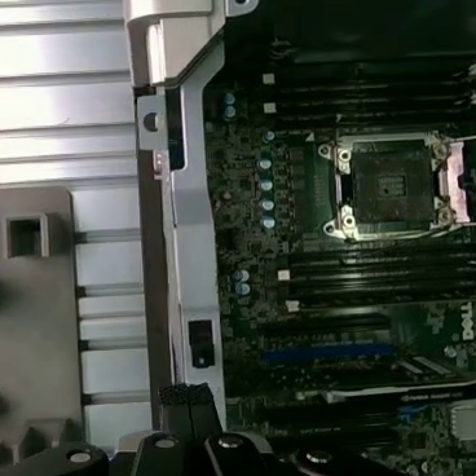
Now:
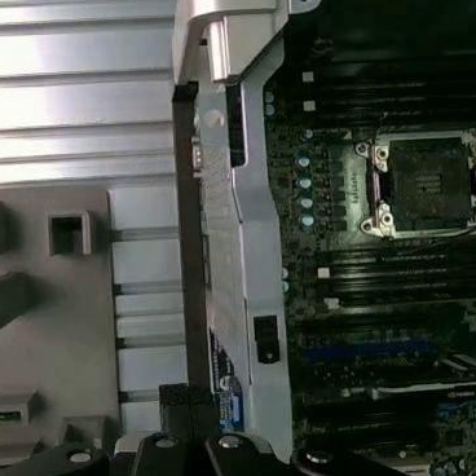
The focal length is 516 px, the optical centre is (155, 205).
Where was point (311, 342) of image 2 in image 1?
[273, 344]
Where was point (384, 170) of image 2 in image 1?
[347, 172]
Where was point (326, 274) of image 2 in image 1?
[286, 277]
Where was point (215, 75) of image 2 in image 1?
[153, 78]
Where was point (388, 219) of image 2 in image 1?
[350, 221]
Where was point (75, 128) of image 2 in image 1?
[45, 130]
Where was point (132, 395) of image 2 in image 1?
[95, 397]
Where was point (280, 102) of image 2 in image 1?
[241, 104]
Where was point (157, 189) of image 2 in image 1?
[122, 191]
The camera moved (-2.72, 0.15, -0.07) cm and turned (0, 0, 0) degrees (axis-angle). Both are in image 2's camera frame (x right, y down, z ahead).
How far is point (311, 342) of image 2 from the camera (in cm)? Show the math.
In image 1: (273, 344)
Lens distortion: small
Corrected for the turn = (273, 344) rotated by (0, 0, 0) degrees = (273, 344)
Parallax in x = 273 - 311 = -38 px
Pixels from centre = 273 - 155 = 118 px
Depth = (focal length * move right - pixels from centre * move ahead) / parallax = (516 * (-2.72) - 118 * (-0.07)) / (-38) = (-1403.52 - (-8.26)) / (-38) = -1395.26 / (-38) = 36.7 cm
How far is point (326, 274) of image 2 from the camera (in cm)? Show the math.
In image 1: (286, 277)
Lens distortion: small
Corrected for the turn = (286, 277) rotated by (0, 0, 0) degrees = (286, 277)
Parallax in x = 286 - 326 = -40 px
Pixels from centre = 286 - 155 = 131 px
Depth = (focal length * move right - pixels from centre * move ahead) / parallax = (516 * (-2.72) - 131 * (-0.07)) / (-40) = (-1403.52 - (-9.17)) / (-40) = -1394.35 / (-40) = 34.9 cm
